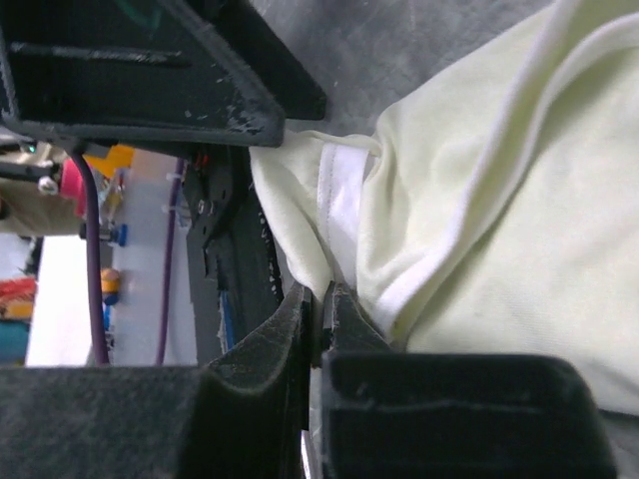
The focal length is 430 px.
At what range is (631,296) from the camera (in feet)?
0.245

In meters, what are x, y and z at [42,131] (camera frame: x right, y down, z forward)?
(-0.085, -0.033, 0.138)

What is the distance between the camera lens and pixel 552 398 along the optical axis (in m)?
0.031

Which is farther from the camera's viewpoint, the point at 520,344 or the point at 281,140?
the point at 281,140

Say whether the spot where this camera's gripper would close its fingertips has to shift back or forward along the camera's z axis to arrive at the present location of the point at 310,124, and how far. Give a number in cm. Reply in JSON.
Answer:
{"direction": "forward", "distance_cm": 6.9}

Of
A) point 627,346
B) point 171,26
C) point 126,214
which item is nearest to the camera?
point 627,346

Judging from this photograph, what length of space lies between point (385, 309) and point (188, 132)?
84mm

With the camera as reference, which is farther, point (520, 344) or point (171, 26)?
point (171, 26)

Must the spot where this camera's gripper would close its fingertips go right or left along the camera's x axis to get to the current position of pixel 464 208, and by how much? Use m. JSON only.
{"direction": "right", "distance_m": 0.033}

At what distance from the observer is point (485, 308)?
0.332 feet

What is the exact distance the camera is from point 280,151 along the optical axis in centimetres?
15.3

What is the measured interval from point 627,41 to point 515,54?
2.8cm

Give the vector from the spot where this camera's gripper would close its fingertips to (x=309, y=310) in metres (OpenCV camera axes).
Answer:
(-0.006, 0.001, -0.034)

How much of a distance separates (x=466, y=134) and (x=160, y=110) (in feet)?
0.314

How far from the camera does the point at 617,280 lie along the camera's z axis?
0.077 metres

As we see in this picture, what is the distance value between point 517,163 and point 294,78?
0.122 m

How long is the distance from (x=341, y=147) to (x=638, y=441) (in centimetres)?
11.6

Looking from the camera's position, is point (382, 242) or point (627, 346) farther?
point (382, 242)

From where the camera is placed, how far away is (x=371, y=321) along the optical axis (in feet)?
0.425

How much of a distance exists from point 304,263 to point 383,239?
29 millimetres

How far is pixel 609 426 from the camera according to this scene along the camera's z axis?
86mm

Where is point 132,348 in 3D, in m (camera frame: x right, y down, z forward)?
(-0.229, 0.134, 0.544)

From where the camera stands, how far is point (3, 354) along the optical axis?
7.909ft

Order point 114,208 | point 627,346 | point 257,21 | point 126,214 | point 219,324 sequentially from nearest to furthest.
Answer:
1. point 627,346
2. point 257,21
3. point 219,324
4. point 126,214
5. point 114,208

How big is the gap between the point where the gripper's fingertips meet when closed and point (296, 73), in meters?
0.103

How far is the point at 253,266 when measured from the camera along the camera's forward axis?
25.3cm

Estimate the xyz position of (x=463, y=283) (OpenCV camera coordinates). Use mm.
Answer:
(37, 11, 110)
